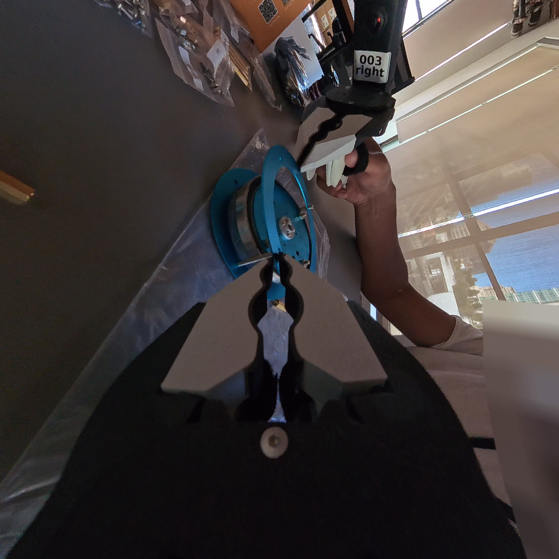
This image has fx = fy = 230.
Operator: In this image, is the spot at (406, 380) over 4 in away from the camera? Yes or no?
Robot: No.
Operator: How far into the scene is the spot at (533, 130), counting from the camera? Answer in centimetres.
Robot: It's 234.6 cm away.
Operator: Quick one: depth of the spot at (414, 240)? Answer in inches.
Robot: Somewhere near 89.6 in.
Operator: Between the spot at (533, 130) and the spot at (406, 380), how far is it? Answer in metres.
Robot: 3.711 m or so.
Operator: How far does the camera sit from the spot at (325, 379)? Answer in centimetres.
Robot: Maybe 6.7 cm.
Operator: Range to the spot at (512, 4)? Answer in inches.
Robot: That's 148.6 in.
